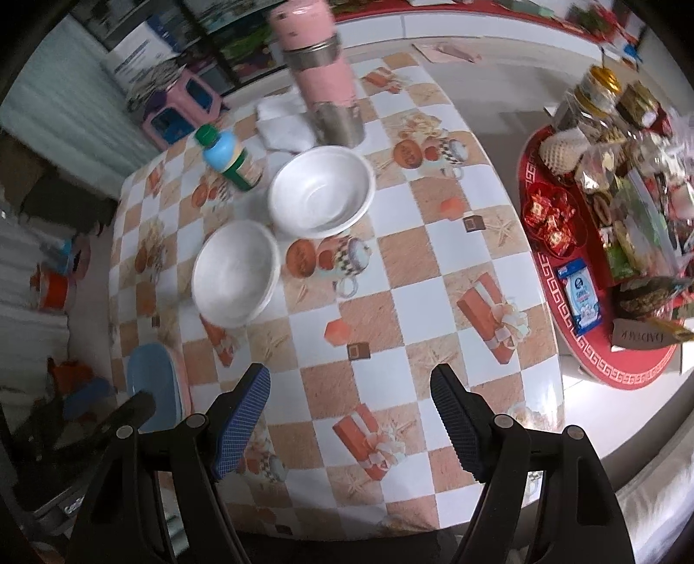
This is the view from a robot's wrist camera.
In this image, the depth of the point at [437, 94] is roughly 33 cm.
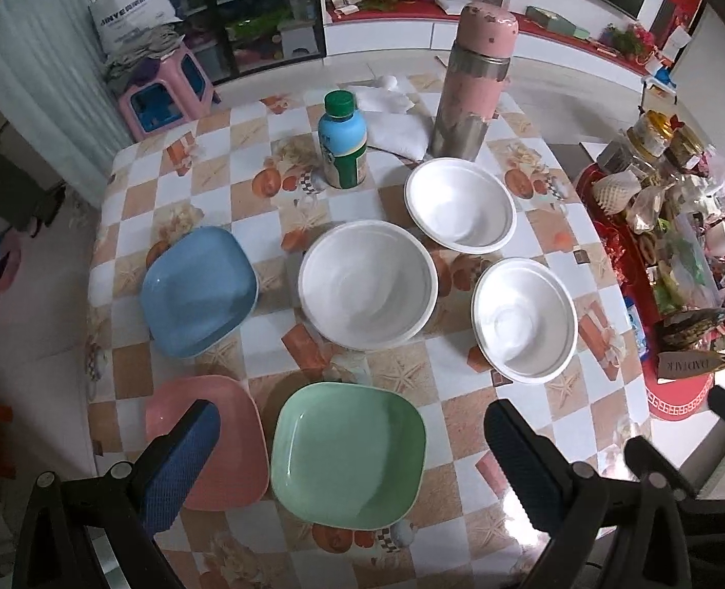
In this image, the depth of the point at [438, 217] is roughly 37 cm.
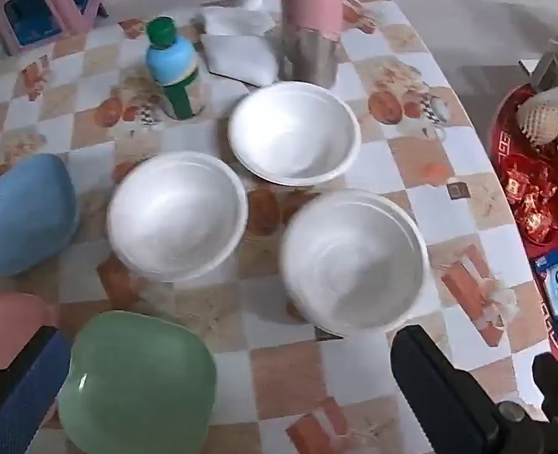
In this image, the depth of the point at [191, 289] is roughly 35 cm.
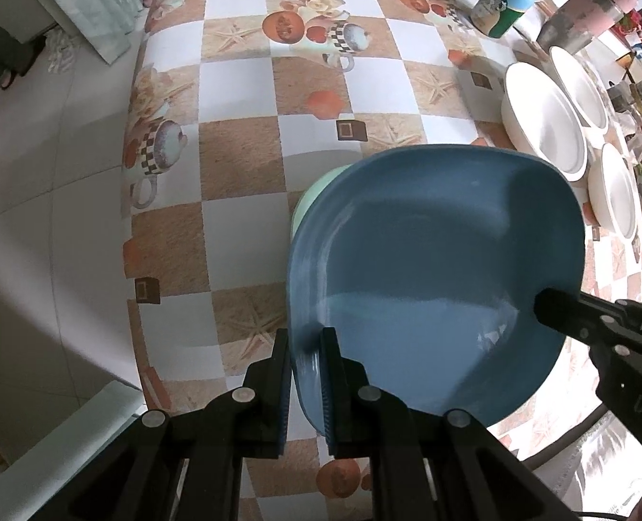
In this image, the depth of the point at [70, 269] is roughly 68 cm.
